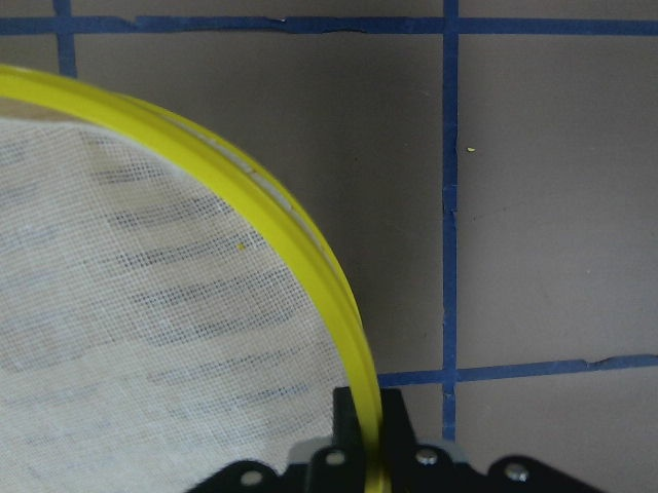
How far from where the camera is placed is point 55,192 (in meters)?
0.165

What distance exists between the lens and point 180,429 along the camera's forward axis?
0.184 m

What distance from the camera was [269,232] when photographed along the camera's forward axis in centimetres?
13.0

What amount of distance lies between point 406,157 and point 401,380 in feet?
0.512

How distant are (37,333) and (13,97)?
0.098m

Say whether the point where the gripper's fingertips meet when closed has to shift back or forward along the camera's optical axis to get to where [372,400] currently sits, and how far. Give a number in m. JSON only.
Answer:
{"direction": "back", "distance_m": 0.023}

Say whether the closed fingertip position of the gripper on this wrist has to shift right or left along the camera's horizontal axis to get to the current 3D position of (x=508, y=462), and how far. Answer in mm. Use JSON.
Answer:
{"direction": "right", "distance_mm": 28}

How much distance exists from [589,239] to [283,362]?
261mm

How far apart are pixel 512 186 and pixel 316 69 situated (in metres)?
0.152

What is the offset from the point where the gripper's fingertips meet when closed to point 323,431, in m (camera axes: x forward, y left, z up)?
(0.015, 0.015, -0.010)

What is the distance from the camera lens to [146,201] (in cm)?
16.7

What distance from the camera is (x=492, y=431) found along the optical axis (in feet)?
1.162

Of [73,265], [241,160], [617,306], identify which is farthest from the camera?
[617,306]

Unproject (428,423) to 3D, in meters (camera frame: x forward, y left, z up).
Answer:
(0.348, -0.070, -0.129)

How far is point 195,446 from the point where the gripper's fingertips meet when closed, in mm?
72

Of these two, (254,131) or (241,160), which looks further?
(254,131)

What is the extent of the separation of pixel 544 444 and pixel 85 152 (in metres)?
0.364

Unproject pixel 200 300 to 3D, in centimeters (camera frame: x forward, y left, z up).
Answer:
(17.7, 4.8, -2.0)

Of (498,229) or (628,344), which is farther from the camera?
(628,344)

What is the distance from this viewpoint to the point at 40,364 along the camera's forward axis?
0.182 meters

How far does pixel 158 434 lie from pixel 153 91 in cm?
20.3

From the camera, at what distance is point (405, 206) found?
0.319m

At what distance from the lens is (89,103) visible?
0.392 feet

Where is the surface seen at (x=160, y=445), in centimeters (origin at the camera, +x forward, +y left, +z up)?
(18.6, 6.6, -7.7)

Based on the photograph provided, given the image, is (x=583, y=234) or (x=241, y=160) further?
(x=583, y=234)

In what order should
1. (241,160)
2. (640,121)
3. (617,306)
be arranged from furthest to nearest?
1. (617,306)
2. (640,121)
3. (241,160)

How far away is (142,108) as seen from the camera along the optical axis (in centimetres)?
12.3
